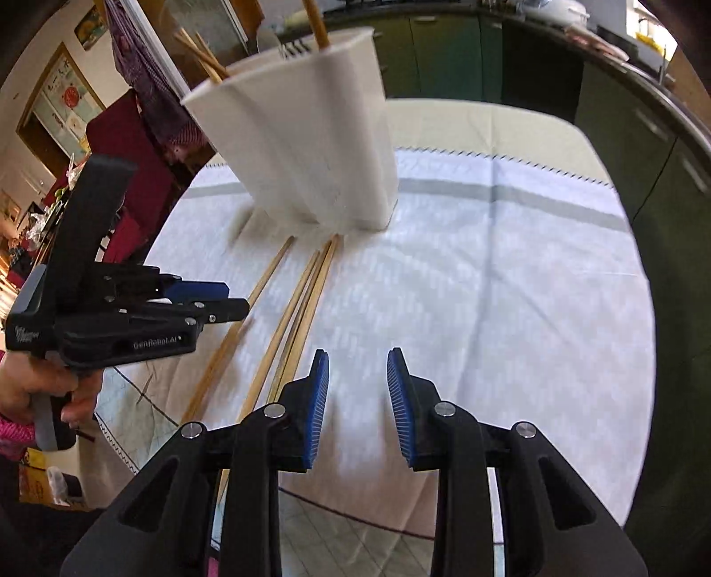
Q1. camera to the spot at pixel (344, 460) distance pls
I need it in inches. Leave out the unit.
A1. 6.2

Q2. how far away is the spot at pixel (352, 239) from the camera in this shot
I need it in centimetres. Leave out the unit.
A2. 23.6

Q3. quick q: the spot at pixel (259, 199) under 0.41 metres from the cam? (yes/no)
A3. yes

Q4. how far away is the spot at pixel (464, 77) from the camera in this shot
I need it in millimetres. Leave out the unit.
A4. 1151

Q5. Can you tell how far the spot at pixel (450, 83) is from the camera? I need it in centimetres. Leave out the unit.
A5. 121.1

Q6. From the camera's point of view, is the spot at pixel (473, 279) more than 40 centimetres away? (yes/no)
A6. no

